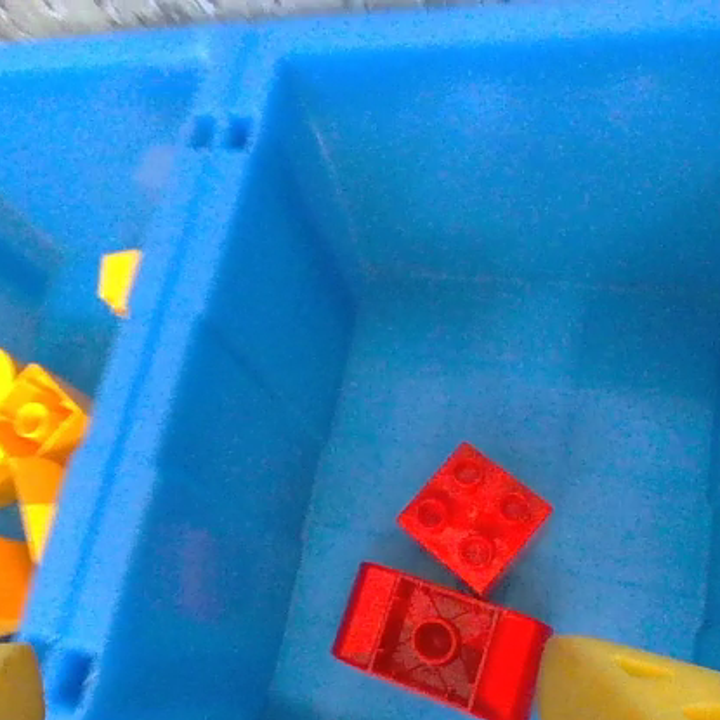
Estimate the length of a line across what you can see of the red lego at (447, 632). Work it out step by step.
Actual size ~ 3.0 cm
Edges: (427, 694), (460, 595)
Size in pixels = sqrt((460 - 427)**2 + (694 - 595)**2) = 104 px
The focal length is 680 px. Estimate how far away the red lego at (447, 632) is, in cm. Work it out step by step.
Distance = focal length * actual size / size in pixels = 680 * 3.0 / 104 = 19.6 cm
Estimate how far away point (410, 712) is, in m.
0.22
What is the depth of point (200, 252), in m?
0.16
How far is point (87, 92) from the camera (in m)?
0.21
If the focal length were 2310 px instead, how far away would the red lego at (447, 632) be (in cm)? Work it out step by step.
Distance = focal length * actual size / size in pixels = 2310 * 3.0 / 104 = 66.6 cm
